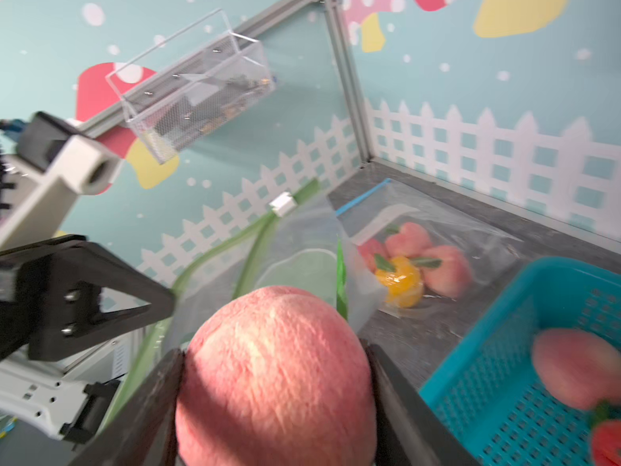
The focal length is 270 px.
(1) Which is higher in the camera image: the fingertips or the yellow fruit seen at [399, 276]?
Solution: the yellow fruit seen at [399, 276]
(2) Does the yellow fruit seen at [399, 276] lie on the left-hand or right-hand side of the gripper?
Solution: right
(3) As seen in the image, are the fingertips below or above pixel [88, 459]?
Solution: above
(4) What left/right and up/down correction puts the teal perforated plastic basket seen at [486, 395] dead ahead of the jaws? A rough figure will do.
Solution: 0.24 metres to the right and 0.22 metres down
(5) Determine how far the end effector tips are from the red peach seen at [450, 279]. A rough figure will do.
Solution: 0.39 metres
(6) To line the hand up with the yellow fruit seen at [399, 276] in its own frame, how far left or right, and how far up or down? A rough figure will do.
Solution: 0.19 metres to the right and 0.17 metres down
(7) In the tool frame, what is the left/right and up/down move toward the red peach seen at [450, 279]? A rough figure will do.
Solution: 0.26 metres to the right and 0.16 metres down
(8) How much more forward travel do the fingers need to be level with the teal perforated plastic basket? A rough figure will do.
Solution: 0.13 metres
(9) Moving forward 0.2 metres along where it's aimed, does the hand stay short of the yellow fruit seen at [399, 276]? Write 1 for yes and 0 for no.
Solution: 1
